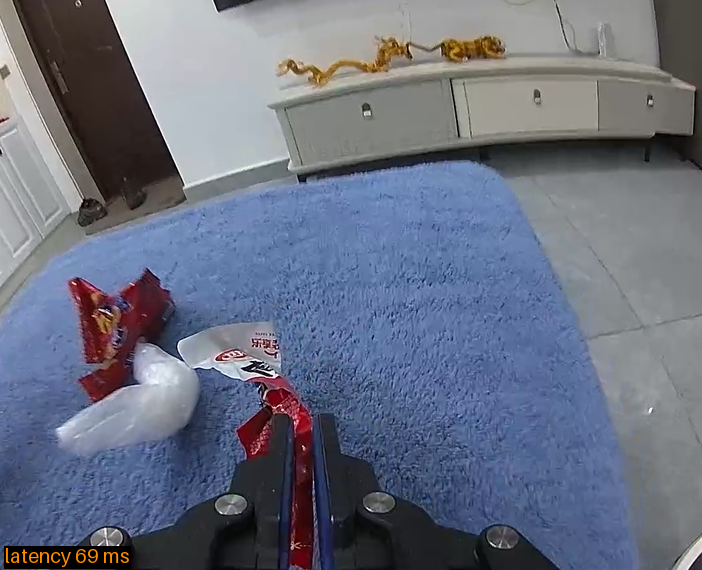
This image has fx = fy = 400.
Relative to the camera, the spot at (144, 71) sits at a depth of 143 cm.
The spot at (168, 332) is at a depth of 26 cm.
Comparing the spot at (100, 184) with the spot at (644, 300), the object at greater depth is the spot at (100, 184).
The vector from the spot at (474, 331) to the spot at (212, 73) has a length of 169 cm.
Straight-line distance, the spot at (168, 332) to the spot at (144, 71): 172 cm.
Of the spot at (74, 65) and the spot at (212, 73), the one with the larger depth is the spot at (74, 65).
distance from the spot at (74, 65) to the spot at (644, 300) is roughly 304 cm
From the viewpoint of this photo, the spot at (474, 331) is 21 cm away.
